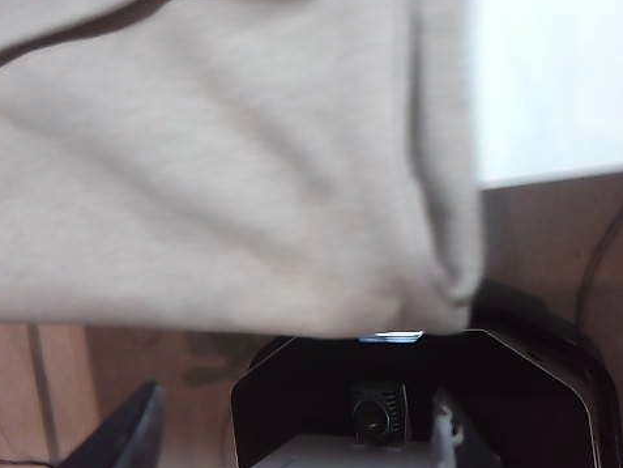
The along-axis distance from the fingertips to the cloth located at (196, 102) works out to 6.9 cm.
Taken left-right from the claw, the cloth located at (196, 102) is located 3.0 cm left.
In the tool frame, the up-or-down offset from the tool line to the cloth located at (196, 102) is 2.0 cm up.
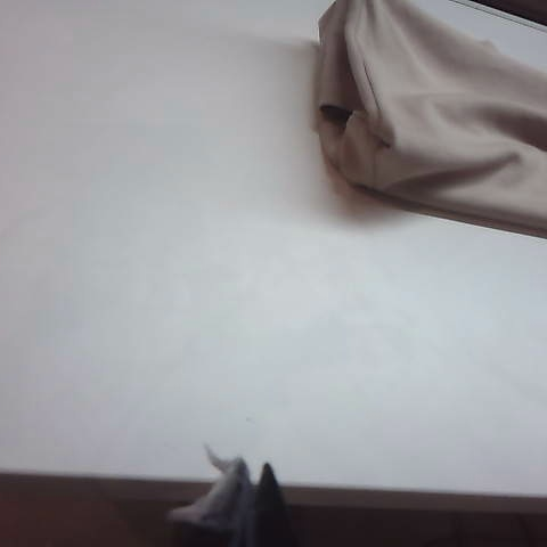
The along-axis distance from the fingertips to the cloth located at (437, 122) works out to 27.7 cm.
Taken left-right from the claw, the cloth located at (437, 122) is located 9.4 cm right.
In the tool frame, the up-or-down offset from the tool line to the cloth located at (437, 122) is 0.3 cm up.
